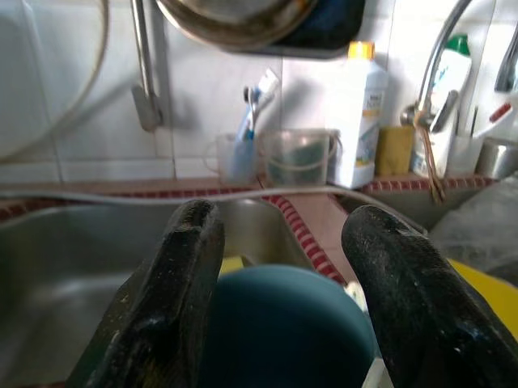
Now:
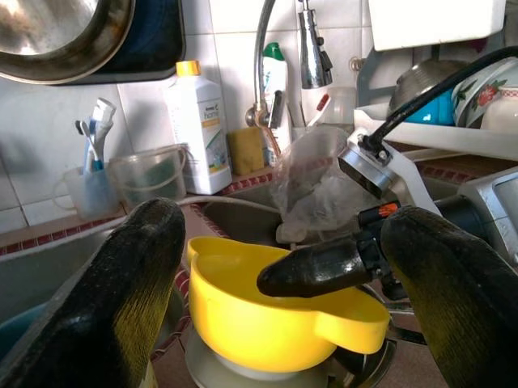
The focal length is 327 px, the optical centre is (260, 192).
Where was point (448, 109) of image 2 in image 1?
out of view
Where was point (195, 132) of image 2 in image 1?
[352, 121]
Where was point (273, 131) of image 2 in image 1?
[431, 135]
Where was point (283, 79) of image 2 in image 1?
[462, 78]
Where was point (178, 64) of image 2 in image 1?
[352, 45]
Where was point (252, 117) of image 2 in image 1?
[408, 116]
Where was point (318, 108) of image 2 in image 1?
[491, 119]
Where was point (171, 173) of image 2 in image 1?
[319, 157]
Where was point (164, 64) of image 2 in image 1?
[336, 43]
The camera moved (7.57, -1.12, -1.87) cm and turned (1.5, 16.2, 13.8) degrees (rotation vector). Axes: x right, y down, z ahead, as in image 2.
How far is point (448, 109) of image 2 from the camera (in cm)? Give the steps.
Same point in image 1: out of view, so can't triangulate
Depth by eye ≈ 65.0 cm
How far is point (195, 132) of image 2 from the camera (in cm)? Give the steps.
Same point in image 1: (352, 121)
Lens distortion: small
Without the rotation = (352, 121) rotated by (-1.5, -16.2, -13.8) degrees = (240, 124)
Disparity in x = 240 - 195 = 45 px
Pixels from centre = 240 - 260 = -20 px
Depth = (focal length × move right - pixels from centre × move ahead) / disparity = (327 × 7.57 - (-20) × (-1.87)) / 45 = (2475.39 - 37.4) / 45 = 2437.99 / 45 = 54.2 cm
